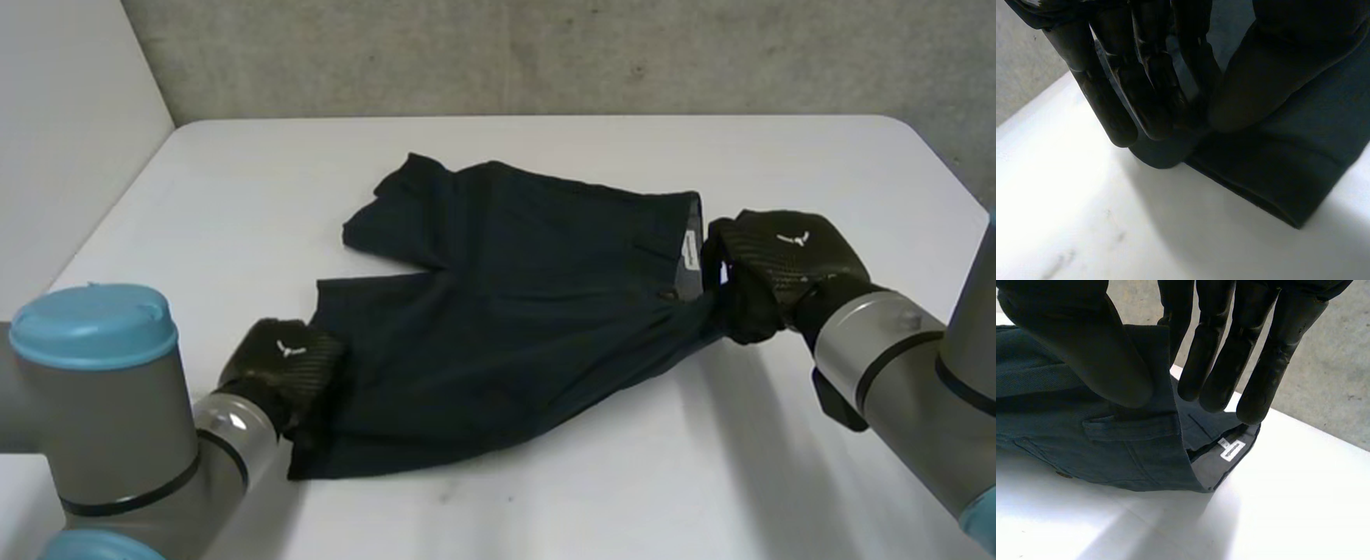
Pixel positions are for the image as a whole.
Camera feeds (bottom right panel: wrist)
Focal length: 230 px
I want the one farther from the camera, the small white sewn-in label at x=1232, y=450 or the spot at x=1009, y=518. the small white sewn-in label at x=1232, y=450
I want the one farther from the camera, the spot at x=1179, y=355 or the spot at x=1336, y=484. the spot at x=1179, y=355
I want the one farther from the camera, the spot at x=1317, y=529 or the spot at x=1204, y=538. the spot at x=1317, y=529
I want the one farther from the camera, the spot at x=1073, y=534 or the spot at x=1367, y=338. the spot at x=1367, y=338
How far is the spot at x=1073, y=534 to the small white sewn-in label at x=1232, y=450? 24.8 centimeters
